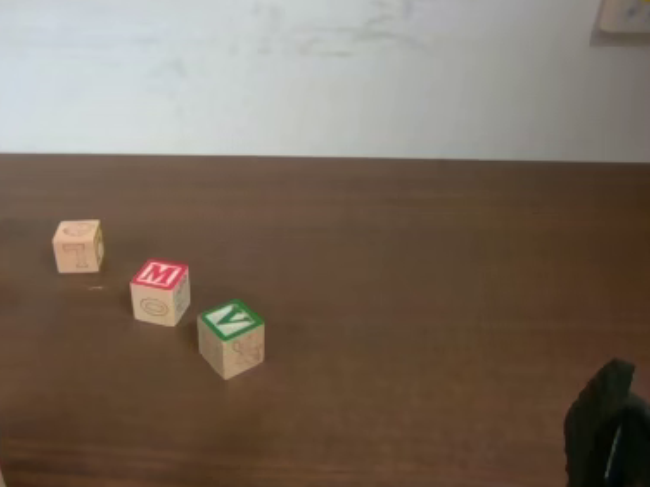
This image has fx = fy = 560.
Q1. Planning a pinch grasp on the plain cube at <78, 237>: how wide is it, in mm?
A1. Approx. 35 millimeters.

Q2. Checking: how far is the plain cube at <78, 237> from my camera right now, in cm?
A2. Approx. 41.6 centimeters.

